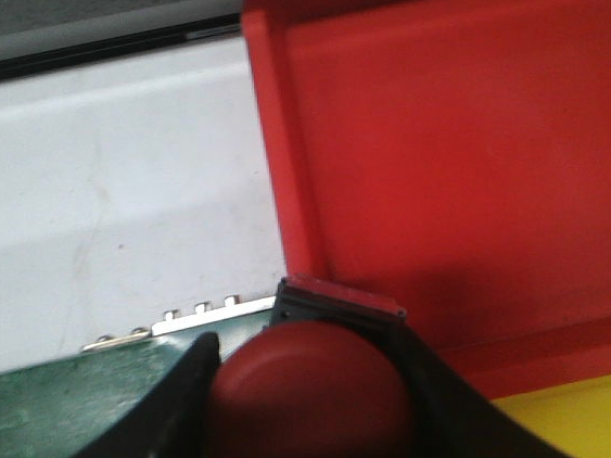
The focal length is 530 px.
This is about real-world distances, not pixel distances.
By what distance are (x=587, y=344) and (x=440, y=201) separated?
0.104 m

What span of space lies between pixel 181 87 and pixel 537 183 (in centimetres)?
21.9

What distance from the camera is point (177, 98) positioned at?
0.327 m

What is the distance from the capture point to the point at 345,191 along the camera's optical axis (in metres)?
0.311

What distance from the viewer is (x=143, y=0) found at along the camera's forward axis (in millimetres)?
274

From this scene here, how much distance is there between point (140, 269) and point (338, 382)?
0.244 metres

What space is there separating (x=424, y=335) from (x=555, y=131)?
14.3 centimetres

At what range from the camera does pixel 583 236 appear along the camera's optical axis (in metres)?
0.304

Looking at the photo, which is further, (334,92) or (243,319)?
(334,92)

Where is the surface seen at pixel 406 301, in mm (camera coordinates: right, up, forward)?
(56, -40, 296)

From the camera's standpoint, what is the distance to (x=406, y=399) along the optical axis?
0.088 m

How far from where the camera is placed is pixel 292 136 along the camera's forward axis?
0.299 meters

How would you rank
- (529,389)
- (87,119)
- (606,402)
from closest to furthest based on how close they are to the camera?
(529,389)
(606,402)
(87,119)

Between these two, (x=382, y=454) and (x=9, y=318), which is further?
(x=9, y=318)

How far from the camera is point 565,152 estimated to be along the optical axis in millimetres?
315

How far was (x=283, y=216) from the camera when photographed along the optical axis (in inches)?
11.01

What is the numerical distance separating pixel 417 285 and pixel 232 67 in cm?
17.2

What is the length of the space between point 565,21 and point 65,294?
339mm

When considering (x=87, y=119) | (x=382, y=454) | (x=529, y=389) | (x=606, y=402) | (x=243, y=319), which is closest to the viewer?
(x=382, y=454)

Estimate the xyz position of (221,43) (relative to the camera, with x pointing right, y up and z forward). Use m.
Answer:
(-0.052, 0.115, 0.333)

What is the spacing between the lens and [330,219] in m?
0.308

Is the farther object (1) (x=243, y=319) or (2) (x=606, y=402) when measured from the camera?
(2) (x=606, y=402)

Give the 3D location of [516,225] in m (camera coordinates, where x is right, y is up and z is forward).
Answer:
(0.119, 0.002, 0.306)
